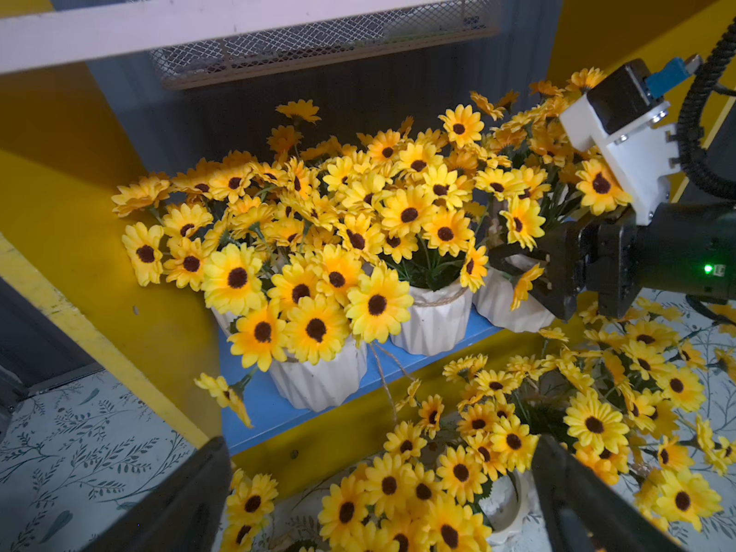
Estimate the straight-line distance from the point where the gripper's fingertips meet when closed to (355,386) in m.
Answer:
0.19

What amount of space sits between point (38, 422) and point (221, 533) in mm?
444

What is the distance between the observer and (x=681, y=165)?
173 mm

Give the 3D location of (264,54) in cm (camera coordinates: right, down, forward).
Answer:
(-10.3, -20.8, 31.3)

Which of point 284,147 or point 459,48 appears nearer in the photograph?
point 284,147

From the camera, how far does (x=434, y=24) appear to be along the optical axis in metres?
0.36

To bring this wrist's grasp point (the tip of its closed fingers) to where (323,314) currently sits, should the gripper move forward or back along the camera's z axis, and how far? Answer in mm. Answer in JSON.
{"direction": "forward", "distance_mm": 88}

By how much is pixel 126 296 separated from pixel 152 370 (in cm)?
4.6

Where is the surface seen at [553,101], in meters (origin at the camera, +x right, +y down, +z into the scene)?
(0.200, -0.176, 0.325)

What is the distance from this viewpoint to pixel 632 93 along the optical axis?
0.17 m

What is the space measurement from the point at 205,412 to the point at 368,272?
0.17 metres

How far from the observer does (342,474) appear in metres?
0.37

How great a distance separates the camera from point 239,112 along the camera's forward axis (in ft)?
1.42

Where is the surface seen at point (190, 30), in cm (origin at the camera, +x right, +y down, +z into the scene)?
(-6.2, -8.1, 11.1)

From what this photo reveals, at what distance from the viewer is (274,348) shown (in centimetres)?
17.8

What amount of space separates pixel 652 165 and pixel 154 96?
1.662 feet

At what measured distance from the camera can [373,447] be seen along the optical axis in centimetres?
37.6

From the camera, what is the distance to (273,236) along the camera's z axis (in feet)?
0.77

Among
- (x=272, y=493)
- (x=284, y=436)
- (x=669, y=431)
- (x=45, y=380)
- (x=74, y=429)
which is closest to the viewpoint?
(x=272, y=493)

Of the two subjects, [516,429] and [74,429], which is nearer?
[516,429]

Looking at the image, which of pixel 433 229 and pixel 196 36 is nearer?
pixel 196 36

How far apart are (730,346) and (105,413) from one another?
893 millimetres

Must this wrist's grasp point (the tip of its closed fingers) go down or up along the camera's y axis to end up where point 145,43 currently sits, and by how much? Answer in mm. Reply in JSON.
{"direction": "up", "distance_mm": 125}

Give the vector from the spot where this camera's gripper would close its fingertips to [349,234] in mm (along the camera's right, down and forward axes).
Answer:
(-16, -76, 114)

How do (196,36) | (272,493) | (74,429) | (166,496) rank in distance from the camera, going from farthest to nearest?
(74,429) → (272,493) → (196,36) → (166,496)

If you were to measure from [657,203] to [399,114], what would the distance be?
41.0 cm

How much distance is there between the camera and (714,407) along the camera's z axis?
1.195 ft
